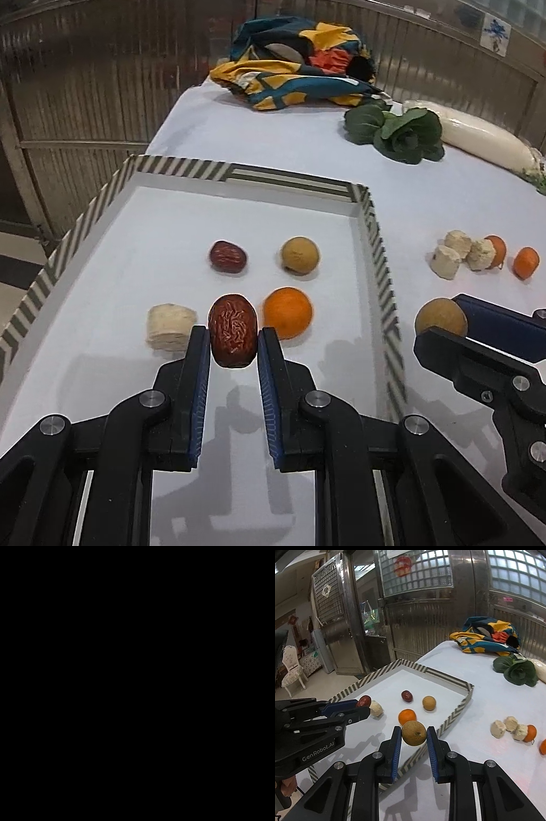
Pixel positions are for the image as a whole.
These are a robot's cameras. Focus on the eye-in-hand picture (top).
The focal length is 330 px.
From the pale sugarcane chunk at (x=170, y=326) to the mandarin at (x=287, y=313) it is 3 inches.
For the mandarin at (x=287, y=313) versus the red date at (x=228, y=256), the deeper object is the red date.
